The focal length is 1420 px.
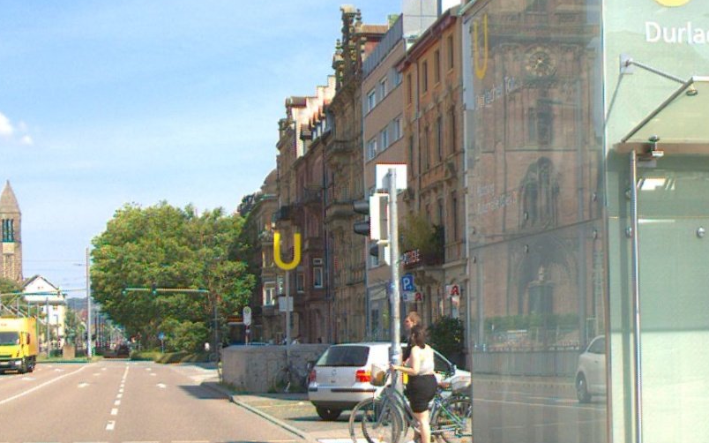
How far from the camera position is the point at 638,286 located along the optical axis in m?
9.46

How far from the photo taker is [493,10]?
40.2 ft

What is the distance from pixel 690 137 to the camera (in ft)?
30.9

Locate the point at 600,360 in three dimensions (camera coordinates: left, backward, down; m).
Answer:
(-1.69, -9.67, 0.91)

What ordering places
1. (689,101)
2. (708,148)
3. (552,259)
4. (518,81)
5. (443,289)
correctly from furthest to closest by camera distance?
1. (443,289)
2. (518,81)
3. (552,259)
4. (708,148)
5. (689,101)

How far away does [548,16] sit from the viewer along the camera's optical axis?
10.8m

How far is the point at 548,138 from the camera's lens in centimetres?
1073

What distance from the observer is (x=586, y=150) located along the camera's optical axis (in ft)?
32.5

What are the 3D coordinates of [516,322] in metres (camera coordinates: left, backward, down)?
(-1.33, -11.61, 0.79)

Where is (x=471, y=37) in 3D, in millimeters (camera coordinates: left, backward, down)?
(-1044, -12788, -1561)

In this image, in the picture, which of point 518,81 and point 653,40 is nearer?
point 653,40

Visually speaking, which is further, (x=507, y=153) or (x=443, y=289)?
(x=443, y=289)

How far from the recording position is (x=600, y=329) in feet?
31.7

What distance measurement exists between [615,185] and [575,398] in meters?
1.57

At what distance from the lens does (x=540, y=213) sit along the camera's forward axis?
10939mm

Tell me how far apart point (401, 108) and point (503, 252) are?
6516 cm

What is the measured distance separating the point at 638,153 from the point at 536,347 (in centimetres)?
212

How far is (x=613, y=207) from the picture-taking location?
951cm

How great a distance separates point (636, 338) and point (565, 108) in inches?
70.6

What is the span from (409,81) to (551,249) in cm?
6449

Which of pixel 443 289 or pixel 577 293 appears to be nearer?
pixel 577 293

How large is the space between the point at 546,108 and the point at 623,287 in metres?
1.76

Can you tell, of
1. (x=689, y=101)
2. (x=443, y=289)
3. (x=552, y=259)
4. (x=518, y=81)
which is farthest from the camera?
(x=443, y=289)
